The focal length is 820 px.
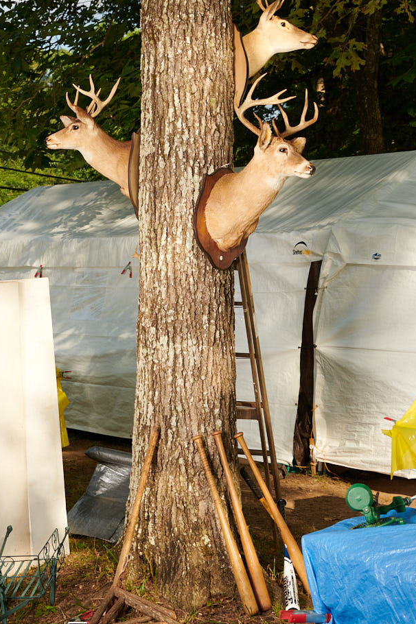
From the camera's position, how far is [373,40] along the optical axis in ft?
35.1

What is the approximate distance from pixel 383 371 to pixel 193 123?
12.3 feet

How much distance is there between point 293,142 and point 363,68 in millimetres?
6807

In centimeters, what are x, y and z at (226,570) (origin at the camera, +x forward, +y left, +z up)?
(443, -10, -138)

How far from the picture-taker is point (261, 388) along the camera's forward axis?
18.0ft

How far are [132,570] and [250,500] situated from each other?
2695mm

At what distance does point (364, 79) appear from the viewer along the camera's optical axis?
421 inches

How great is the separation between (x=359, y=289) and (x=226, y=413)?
350cm

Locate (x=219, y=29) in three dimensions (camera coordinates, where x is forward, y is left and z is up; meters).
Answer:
(4.56, -0.06, 1.61)

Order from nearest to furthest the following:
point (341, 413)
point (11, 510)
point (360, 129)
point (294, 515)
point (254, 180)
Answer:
point (254, 180) < point (11, 510) < point (294, 515) < point (341, 413) < point (360, 129)

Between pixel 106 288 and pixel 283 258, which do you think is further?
pixel 106 288

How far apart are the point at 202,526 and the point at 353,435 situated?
349 centimetres

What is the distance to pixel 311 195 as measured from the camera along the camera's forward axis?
29.4 feet

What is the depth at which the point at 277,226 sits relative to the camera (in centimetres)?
845

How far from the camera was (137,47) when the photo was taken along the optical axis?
9.68m

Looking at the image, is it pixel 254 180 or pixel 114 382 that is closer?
pixel 254 180

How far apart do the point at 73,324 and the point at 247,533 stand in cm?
593

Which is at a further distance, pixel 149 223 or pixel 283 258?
pixel 283 258

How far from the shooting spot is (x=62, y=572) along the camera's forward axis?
5007 millimetres

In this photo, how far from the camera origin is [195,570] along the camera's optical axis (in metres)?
4.38

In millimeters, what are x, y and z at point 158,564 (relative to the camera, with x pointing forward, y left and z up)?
(4441, 267, -1351)

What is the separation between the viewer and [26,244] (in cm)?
1058

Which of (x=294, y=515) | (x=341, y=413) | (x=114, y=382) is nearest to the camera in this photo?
(x=294, y=515)
